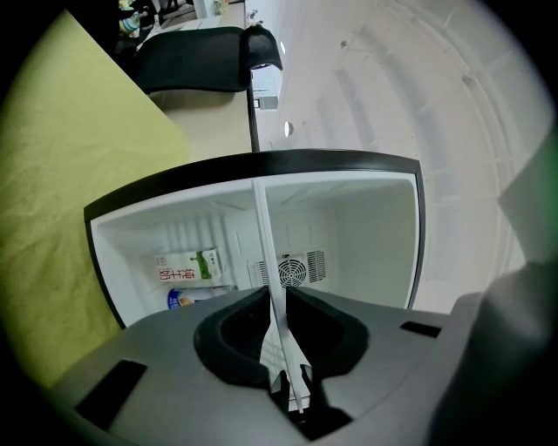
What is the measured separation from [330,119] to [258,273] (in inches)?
157.11

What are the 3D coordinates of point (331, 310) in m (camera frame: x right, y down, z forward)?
(0.028, 0.049, 0.062)

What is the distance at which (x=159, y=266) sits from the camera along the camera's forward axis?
0.570 ft

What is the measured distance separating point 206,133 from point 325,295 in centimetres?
61.9

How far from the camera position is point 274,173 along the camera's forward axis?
0.100 metres

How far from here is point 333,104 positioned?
2.599 m

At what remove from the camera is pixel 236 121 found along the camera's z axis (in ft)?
1.457

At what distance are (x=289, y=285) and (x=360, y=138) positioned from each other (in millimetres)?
3528

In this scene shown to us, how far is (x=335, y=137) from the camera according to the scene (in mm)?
2850

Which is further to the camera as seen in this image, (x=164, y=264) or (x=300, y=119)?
(x=300, y=119)

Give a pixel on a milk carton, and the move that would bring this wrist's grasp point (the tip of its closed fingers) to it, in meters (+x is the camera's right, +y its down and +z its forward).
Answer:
[188, 265], offset (-0.155, 0.016, 0.071)

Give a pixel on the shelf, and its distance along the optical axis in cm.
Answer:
(268, 253), 9.7 cm

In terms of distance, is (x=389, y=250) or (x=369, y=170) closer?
(x=369, y=170)

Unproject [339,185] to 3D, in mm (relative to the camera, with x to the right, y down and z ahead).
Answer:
(66, -41, 137)

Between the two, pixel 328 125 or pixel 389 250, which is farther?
pixel 328 125

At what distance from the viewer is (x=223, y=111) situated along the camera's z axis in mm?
431

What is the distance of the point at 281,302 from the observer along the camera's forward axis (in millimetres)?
91

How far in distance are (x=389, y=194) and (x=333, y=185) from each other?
11.5 cm

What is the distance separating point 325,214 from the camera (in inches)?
13.01

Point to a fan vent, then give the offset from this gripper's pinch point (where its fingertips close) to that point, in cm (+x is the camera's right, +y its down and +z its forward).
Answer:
[292,270], offset (2.2, 6.8, 20.5)
